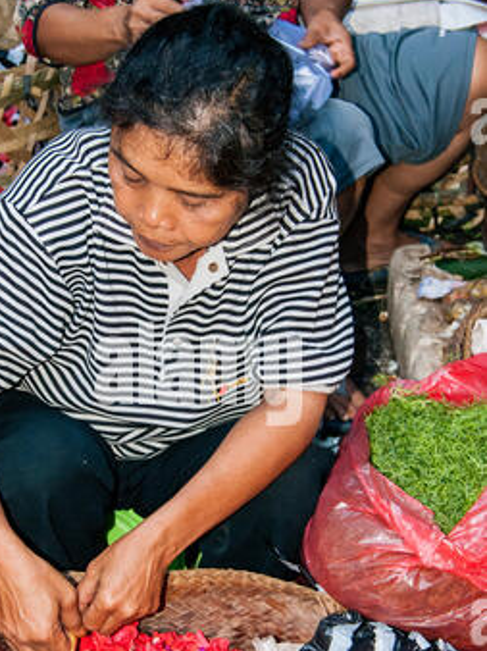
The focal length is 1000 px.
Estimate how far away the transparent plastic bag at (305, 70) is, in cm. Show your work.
Endpoints: (283, 19), (308, 117)
Actual span ~ 28.7 cm
Span in the image = sqrt((308 - 283)**2 + (117 - 19)**2) = 101 px
Distance = focal length * actual span / span in the image = 1000 * 28.7 / 101 = 284.2 cm
